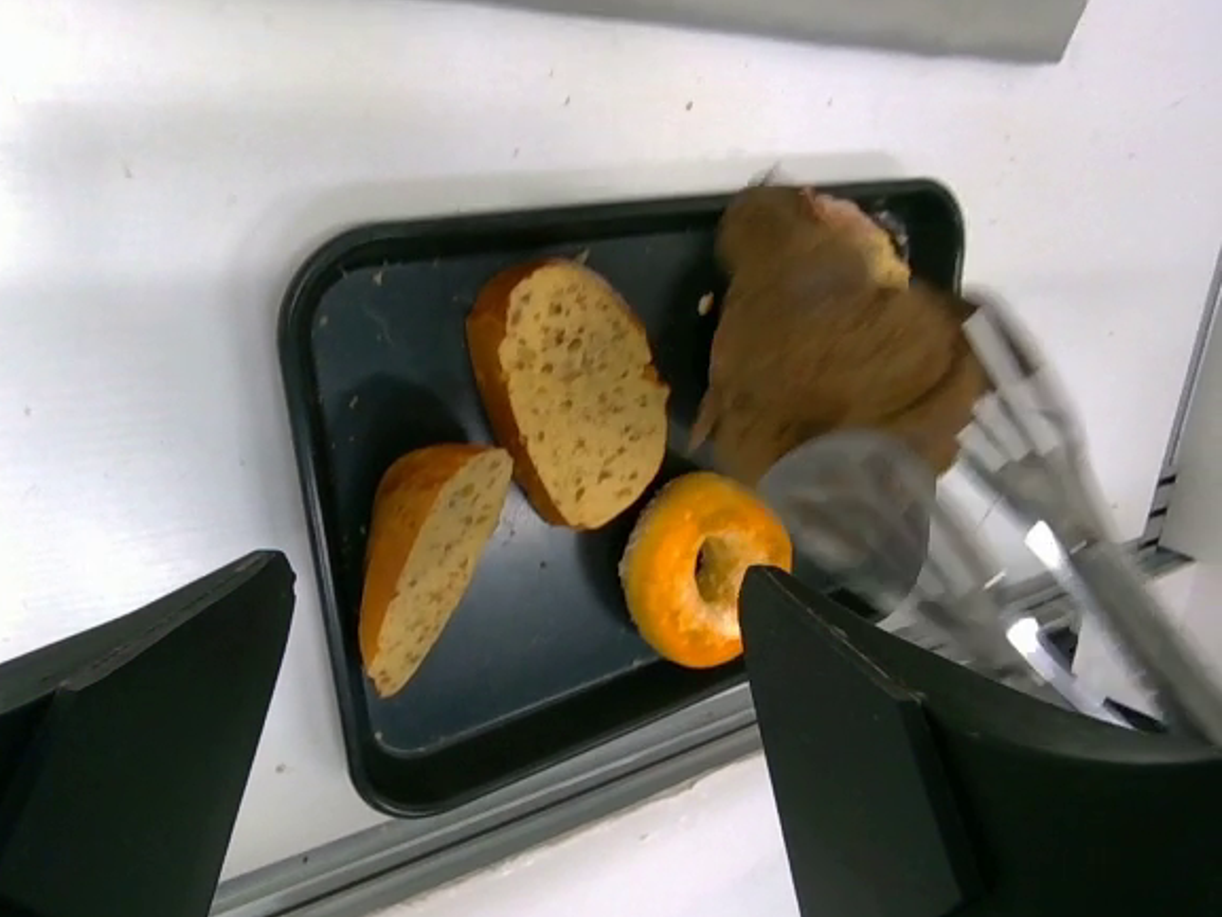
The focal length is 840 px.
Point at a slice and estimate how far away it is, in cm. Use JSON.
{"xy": [443, 494], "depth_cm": 28.0}
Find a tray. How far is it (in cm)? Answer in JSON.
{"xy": [536, 674], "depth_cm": 38.5}
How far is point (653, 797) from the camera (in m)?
0.45
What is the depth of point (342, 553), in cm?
31.3
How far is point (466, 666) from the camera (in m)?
0.36
